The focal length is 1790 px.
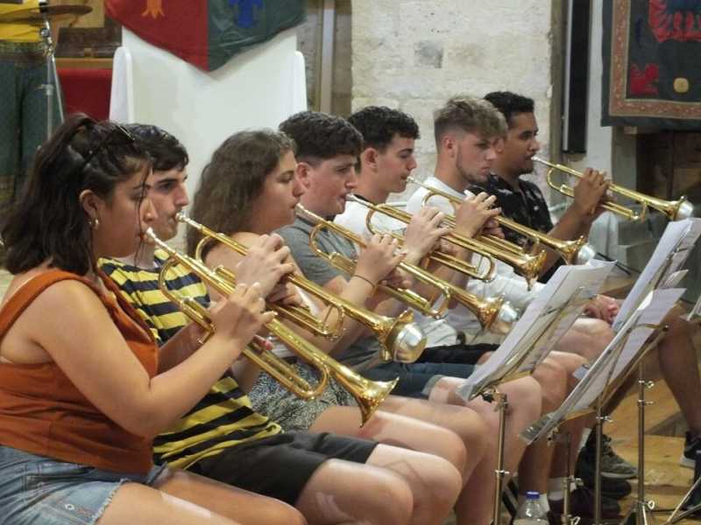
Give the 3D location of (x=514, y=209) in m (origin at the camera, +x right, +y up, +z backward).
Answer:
(0.64, 0.21, -7.02)

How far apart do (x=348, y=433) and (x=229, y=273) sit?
0.74 meters

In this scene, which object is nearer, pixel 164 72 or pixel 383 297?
pixel 383 297

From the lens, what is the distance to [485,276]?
5460 mm

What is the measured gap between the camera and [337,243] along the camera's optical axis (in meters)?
5.26

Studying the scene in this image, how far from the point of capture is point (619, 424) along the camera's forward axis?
7525 mm

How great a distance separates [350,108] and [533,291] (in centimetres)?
419

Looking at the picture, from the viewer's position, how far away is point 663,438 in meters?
7.33

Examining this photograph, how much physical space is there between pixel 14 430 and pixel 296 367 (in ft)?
4.74

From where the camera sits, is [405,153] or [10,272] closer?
[10,272]

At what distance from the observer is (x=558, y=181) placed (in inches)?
375

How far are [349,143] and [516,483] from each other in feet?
4.11

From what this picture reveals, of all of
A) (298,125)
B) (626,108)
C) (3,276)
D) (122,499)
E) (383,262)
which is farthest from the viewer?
(626,108)

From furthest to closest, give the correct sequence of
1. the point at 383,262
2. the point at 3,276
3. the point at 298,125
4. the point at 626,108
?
the point at 626,108 > the point at 3,276 > the point at 298,125 > the point at 383,262

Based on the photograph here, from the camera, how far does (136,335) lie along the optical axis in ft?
11.2

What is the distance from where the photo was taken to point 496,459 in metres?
4.89

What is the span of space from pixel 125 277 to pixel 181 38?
4238 mm

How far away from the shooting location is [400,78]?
9590 millimetres

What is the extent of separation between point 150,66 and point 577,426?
304 cm

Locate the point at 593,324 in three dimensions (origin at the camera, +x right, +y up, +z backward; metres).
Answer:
(0.86, -0.22, -6.36)

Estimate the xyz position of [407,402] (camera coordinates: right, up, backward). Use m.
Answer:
(0.16, -0.39, -4.93)

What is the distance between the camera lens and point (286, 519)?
11.5ft
